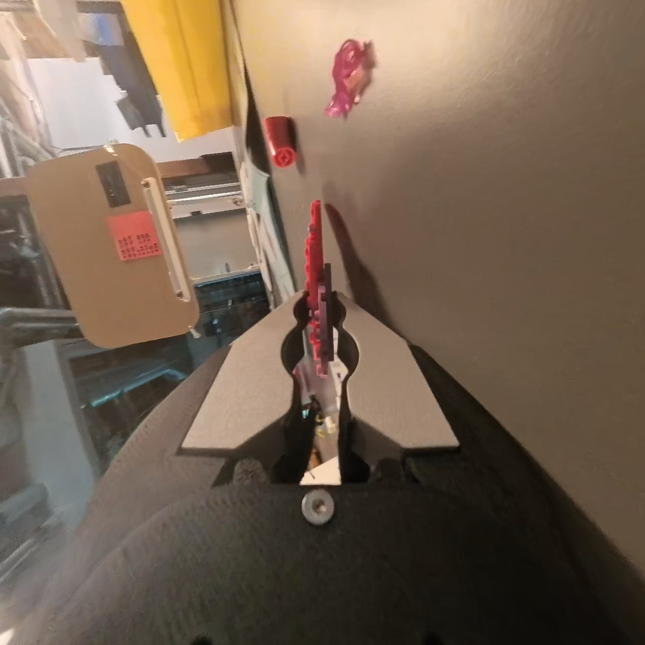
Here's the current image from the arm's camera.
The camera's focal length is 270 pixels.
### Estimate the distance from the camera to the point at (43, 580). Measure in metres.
roughly 2.31 meters

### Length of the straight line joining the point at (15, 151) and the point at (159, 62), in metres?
roughly 3.75 meters

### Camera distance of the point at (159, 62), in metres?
roughly 0.35 meters

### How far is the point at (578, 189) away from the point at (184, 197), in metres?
roughly 4.71 meters

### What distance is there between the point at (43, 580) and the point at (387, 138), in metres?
roughly 3.97 meters

